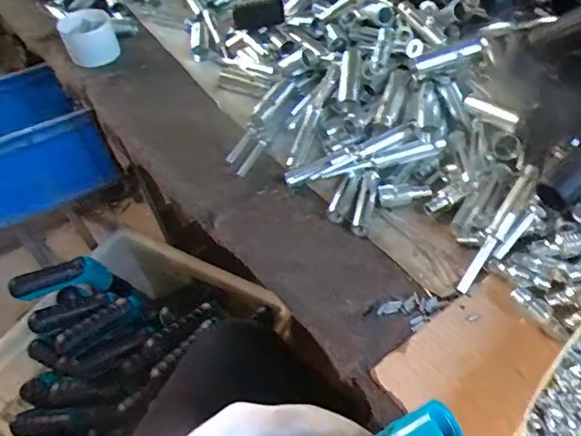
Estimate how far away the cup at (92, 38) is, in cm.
67.8
